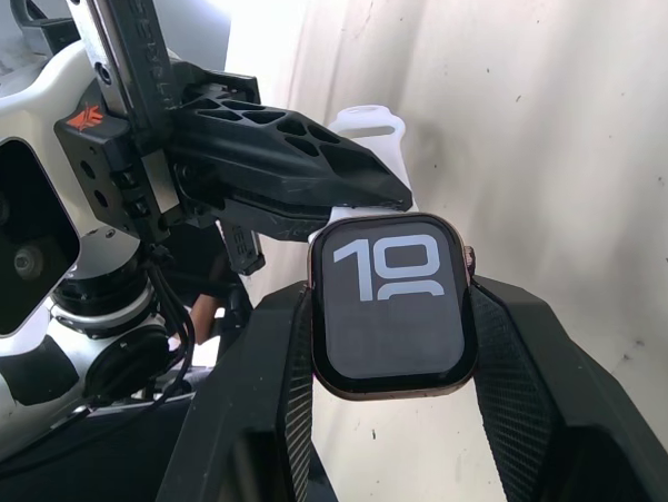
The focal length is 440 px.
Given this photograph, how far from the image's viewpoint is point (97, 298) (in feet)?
0.947

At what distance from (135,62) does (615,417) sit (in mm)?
126

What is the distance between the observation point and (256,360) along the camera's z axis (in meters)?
0.069

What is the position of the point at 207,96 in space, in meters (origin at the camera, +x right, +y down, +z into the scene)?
(-0.039, -0.047, 0.136)

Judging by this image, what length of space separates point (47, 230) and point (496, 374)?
124 mm

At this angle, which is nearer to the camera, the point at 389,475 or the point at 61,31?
the point at 61,31

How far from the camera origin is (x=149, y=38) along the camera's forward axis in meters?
0.115

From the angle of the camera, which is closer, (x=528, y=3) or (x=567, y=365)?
(x=567, y=365)

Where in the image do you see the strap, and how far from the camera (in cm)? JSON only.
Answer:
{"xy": [366, 126], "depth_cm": 14.3}

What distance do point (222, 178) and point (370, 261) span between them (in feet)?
0.168

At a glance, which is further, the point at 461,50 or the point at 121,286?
the point at 121,286

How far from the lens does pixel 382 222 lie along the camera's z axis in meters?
0.100

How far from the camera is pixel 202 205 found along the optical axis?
13.4cm

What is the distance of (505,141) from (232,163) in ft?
0.297

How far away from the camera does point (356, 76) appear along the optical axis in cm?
25.9

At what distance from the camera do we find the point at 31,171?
0.400ft

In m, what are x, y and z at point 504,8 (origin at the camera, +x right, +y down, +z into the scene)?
(0.059, -0.084, 0.152)

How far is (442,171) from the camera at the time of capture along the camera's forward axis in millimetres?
176
